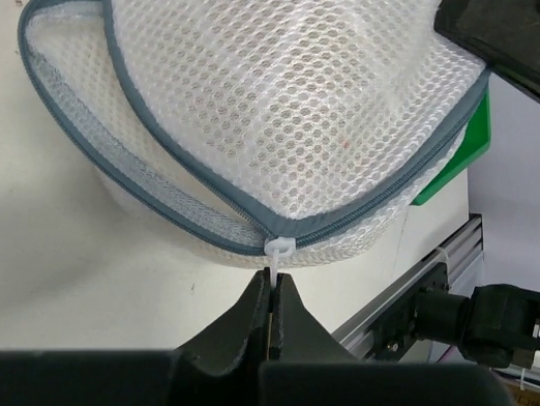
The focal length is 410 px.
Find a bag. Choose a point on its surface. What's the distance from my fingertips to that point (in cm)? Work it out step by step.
Where the fingertips would meet: at (275, 279), depth: about 14.9 cm
Bag: at (275, 115), depth: about 13.0 cm
Ahead = object depth - fingertip depth = 13.0 - 14.9 = -1.9 cm
Right of the fingertips: about 0.1 cm
Down from the fingertips: about -5.5 cm
Distance = sqrt(ahead^2 + right^2 + down^2) = sqrt((-1.9)^2 + 0.1^2 + (-5.5)^2) = 5.8 cm
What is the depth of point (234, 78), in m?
0.13
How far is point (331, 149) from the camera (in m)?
0.14
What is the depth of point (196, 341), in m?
0.09
